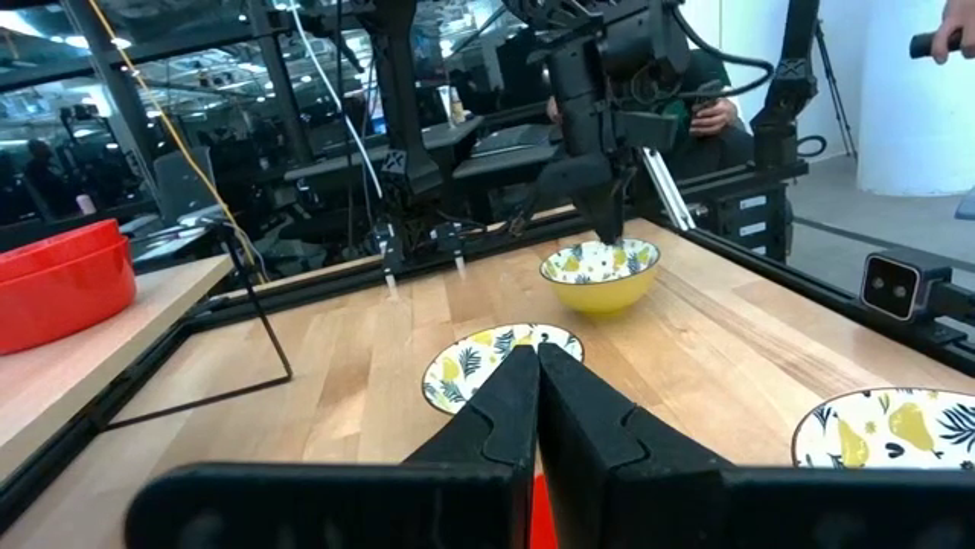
1. Pushing it away from the image centre, which direction does the red mini bowl at (58, 299) go: left or right?
left
2. If the image were mirrored left to right before planning, on which side, right or left, would the red mini bowl at (58, 299) appear?
right
